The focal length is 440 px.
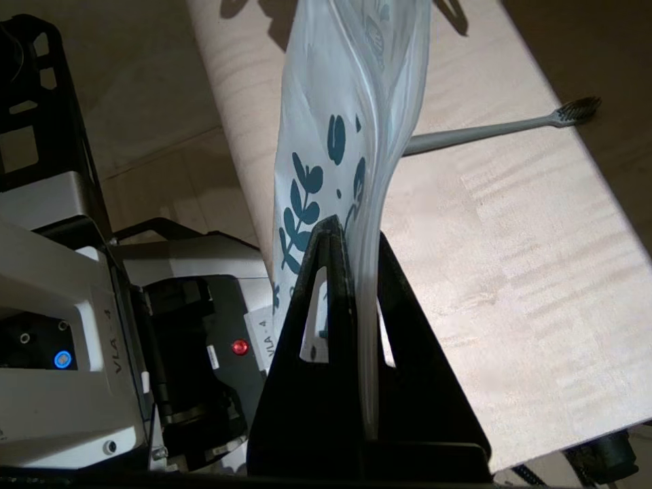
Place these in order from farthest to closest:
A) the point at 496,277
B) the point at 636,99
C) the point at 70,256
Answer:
the point at 70,256, the point at 636,99, the point at 496,277

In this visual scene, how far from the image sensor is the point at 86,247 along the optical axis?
1.394 ft

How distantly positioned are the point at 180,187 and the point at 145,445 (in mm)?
812

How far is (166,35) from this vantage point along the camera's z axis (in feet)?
4.073

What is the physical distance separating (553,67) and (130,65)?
1.234m

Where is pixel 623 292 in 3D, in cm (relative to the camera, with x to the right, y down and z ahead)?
(16.7, 2.7, 25.2)

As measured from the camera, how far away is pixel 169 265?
31.63 inches

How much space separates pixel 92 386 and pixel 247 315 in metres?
0.440

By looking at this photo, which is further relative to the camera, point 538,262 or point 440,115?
point 440,115

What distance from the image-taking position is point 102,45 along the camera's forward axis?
1253mm

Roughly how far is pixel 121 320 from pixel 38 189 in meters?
0.161

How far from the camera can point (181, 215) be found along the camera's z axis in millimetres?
1087

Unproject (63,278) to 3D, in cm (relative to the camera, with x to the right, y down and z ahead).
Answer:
(-21.3, 2.8, 34.6)

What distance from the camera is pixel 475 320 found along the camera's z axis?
0.823 ft

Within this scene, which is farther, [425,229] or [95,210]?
[95,210]

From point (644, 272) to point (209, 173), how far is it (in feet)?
3.270

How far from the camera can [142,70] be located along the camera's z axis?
1.216m

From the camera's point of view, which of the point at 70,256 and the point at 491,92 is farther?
the point at 70,256

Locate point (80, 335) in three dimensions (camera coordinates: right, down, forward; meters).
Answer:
(-0.218, 0.081, 0.380)

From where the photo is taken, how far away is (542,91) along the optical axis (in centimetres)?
28.8

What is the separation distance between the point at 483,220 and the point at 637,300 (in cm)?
9.3

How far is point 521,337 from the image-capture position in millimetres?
247

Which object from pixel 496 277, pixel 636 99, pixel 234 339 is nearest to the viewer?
pixel 496 277
